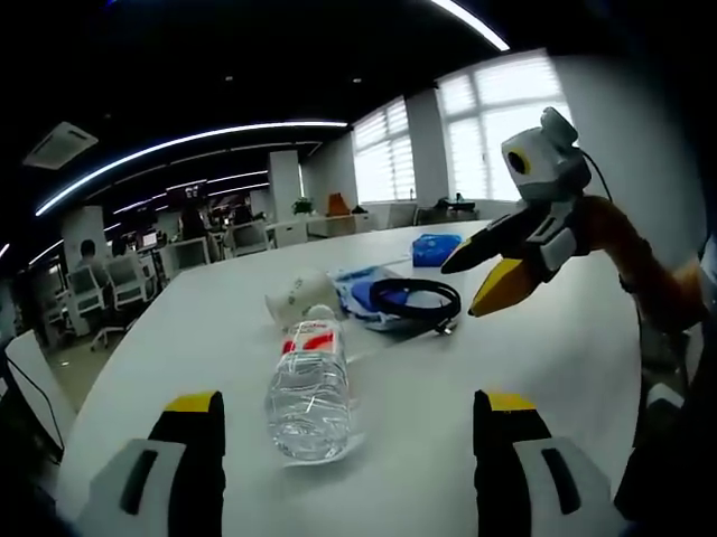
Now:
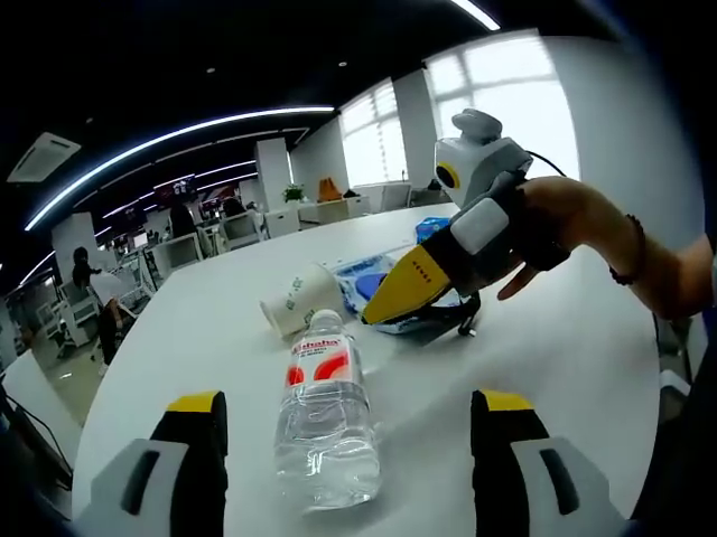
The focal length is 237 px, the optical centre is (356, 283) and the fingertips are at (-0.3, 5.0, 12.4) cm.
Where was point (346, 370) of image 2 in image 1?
[330, 345]
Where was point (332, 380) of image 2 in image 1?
[317, 351]
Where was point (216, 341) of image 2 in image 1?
[221, 331]
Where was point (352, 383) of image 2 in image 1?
[334, 355]
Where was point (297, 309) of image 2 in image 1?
[297, 304]
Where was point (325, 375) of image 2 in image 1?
[312, 347]
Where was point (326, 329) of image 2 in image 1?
[319, 317]
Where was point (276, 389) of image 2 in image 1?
[271, 370]
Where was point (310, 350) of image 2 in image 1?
[303, 330]
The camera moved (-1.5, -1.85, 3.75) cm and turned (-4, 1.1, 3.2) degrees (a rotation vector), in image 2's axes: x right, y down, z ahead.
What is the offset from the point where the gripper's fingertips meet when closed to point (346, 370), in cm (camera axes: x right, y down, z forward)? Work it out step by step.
Same point in image 1: (330, 345)
Lens distortion: small
Without the rotation = (330, 345) rotated by (4, -1.1, -3.2) degrees = (329, 329)
Shift in y = 329 − 370 = -41 px
Pixels from centre = 329 − 283 = 46 px
Depth = (focal length × move down − pixels from centre × move ahead) ÷ shift = (237 × (-1.85) − 46 × 3.75) ÷ (-41) = (-438.45 − 172.5) ÷ (-41) = -610.95 ÷ (-41) = 14.9 cm
Right of the camera ≈ -0.7 cm
Down from the camera ≈ 5.7 cm
Offset = (right, down, depth) − fingertips = (-0.7, 5.7, 14.9) − (-0.3, 5.0, 12.4) = (-0.4, 0.7, 2.5) cm
Would the fingertips close on that exact spot? no
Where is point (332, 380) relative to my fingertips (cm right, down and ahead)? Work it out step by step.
Same point in image 1: (317, 351)
Lens distortion: too large to triangulate
Depth ≈ 13.1 cm
Right of the camera ≈ -1.4 cm
Down from the camera ≈ 5.8 cm
Offset = (right, down, depth) − fingertips = (-1.4, 5.8, 13.1) − (-0.3, 5.0, 12.4) = (-1.1, 0.8, 0.7) cm
Would the fingertips close on that exact spot? maybe
